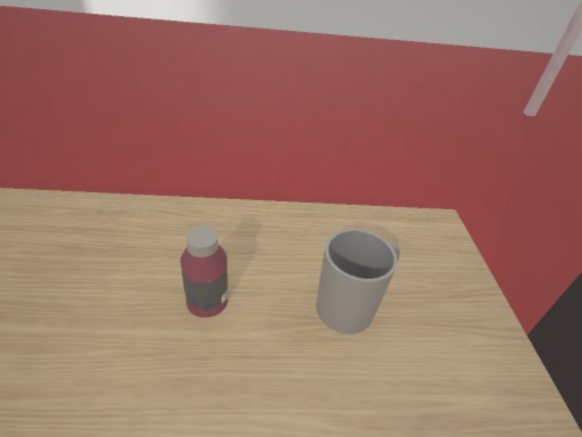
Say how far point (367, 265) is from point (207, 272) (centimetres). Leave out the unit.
17.9
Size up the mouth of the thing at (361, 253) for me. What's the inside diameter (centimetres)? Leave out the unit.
6.6
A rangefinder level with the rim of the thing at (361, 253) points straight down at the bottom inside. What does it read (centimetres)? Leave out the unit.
8.9
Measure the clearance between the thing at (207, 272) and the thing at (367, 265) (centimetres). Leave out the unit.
9.9
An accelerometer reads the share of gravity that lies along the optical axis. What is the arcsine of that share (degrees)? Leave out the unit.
40
